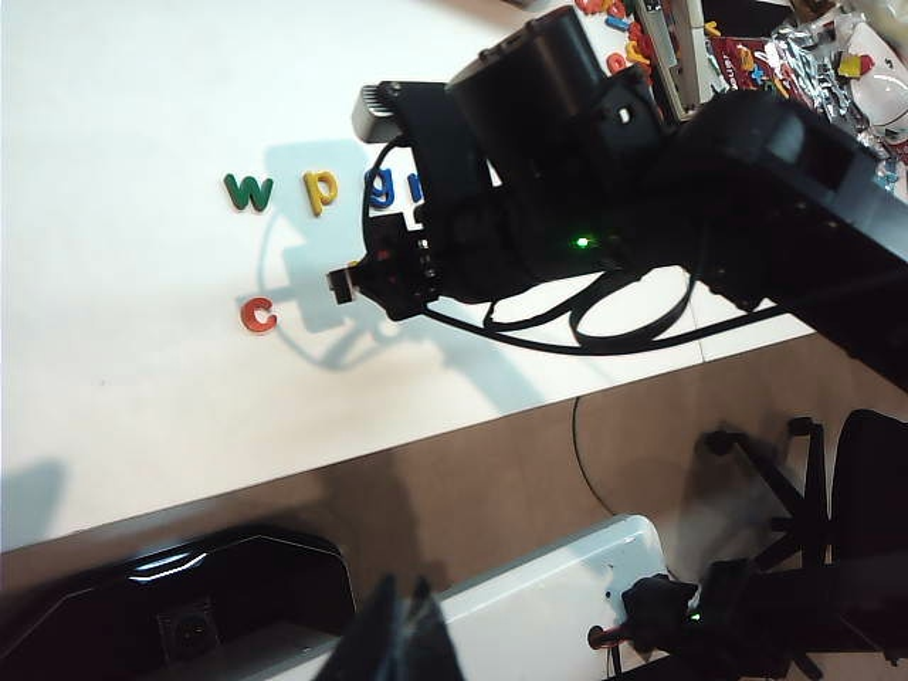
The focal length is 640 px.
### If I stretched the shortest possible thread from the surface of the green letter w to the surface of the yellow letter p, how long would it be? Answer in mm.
27 mm

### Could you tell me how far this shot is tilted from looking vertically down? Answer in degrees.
33°

